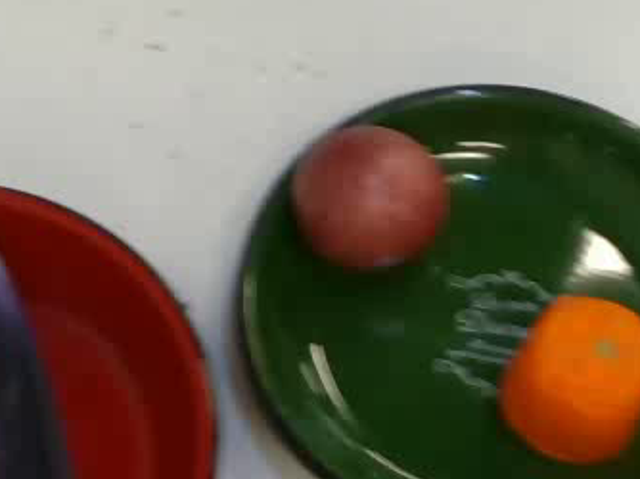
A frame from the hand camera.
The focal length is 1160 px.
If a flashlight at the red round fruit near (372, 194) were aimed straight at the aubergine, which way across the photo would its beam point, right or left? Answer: Left
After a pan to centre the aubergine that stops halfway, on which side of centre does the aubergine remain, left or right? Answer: Left
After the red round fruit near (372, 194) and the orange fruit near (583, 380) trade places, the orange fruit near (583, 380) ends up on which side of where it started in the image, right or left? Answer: Left
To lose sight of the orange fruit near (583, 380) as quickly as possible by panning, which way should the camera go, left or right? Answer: Left
